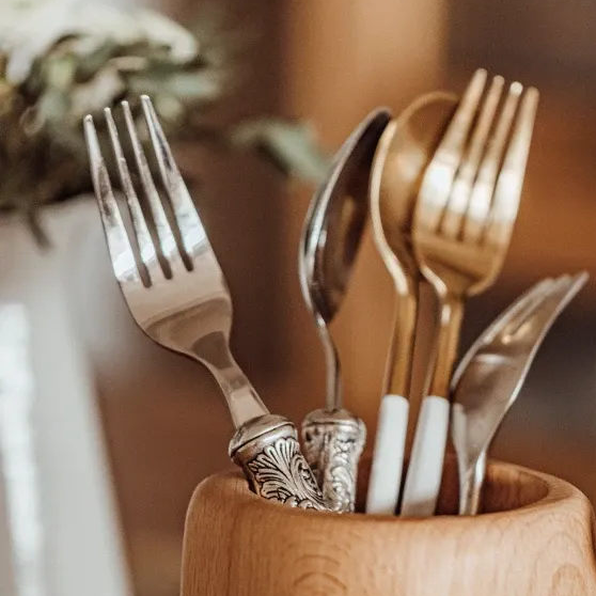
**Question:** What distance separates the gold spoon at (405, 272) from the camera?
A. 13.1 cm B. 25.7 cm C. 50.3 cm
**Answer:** C. 50.3 cm

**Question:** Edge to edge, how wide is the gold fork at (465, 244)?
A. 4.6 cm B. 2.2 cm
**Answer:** B. 2.2 cm

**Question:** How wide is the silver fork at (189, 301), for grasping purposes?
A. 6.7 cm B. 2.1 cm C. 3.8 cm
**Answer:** B. 2.1 cm

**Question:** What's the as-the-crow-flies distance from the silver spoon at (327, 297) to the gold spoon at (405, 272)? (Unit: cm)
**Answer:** 2.0 cm

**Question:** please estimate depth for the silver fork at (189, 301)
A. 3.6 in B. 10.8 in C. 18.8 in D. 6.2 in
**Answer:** C. 18.8 in

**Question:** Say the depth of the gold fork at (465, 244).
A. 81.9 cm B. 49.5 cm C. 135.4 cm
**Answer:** B. 49.5 cm

